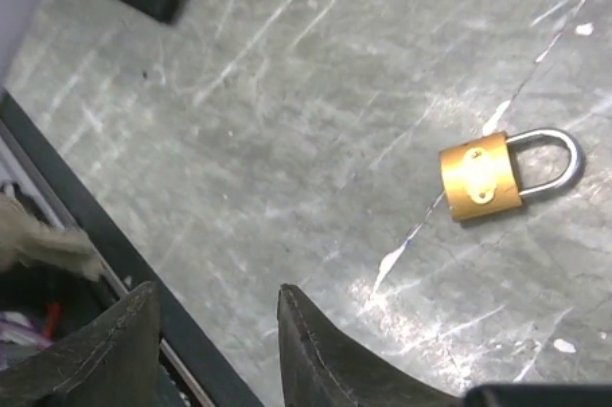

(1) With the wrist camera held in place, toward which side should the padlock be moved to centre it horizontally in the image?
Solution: left
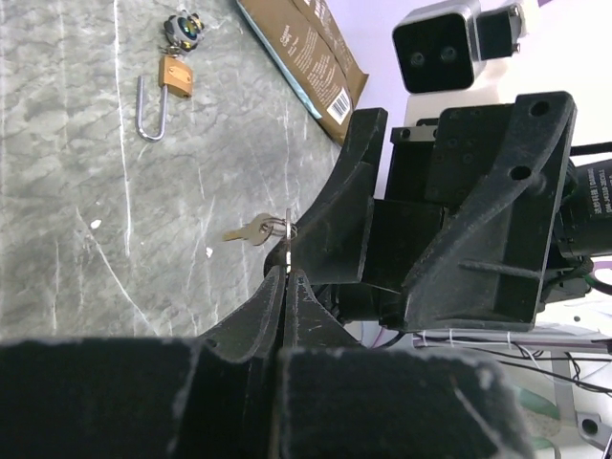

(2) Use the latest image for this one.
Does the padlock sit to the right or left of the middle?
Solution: left
